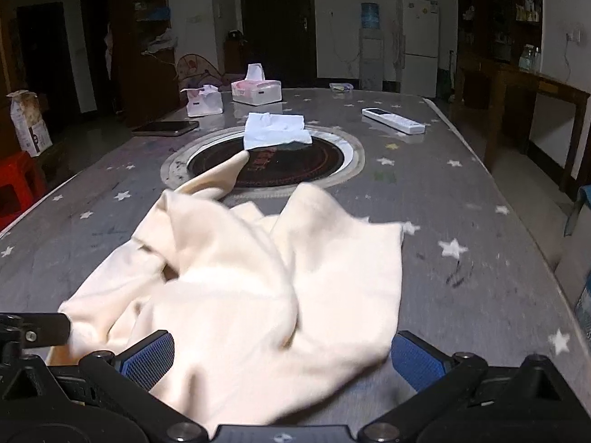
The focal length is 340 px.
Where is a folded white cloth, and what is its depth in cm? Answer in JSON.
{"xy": [276, 131], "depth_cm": 57.9}
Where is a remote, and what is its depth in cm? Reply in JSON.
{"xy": [391, 120], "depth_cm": 59.6}
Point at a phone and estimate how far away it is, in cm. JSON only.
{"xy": [165, 129], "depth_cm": 65.0}
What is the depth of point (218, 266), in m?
0.244
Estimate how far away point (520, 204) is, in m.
1.681
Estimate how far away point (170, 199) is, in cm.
24.9
